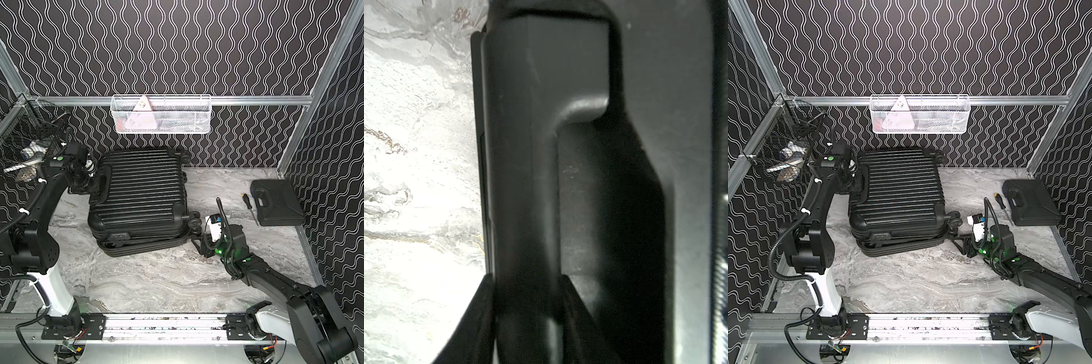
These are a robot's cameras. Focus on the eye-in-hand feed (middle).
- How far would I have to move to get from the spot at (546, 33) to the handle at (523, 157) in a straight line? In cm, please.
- About 3.9 cm.
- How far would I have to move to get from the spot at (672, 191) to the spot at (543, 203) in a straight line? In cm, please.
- About 4.5 cm.
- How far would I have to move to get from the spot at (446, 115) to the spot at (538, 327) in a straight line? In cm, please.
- About 25.4 cm.
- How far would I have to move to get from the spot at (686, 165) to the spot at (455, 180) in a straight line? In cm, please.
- About 25.4 cm.
